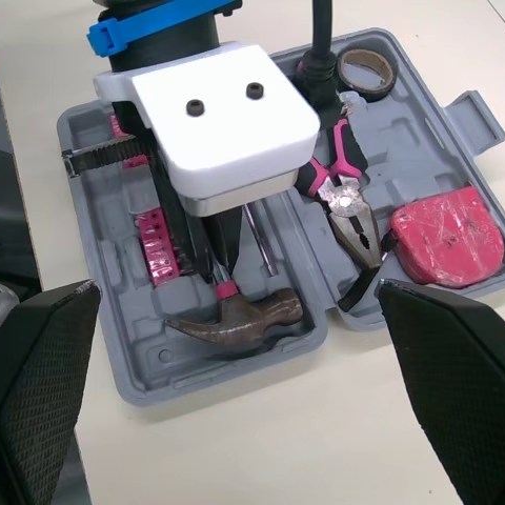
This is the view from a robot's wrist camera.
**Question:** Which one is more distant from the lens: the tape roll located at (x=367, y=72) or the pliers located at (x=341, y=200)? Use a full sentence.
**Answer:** Of the tape roll located at (x=367, y=72) and the pliers located at (x=341, y=200), the one sitting further away is the tape roll.

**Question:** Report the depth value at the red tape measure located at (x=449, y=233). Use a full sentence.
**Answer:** The red tape measure located at (x=449, y=233) lies at roughly 23.8 centimetres from the camera.

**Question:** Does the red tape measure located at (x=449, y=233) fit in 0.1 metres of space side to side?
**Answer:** Yep.

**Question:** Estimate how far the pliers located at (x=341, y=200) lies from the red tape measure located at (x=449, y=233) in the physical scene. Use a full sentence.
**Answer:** In the real scene, the red tape measure located at (x=449, y=233) and the pliers located at (x=341, y=200) are separated by 6.4 centimetres, point to point.

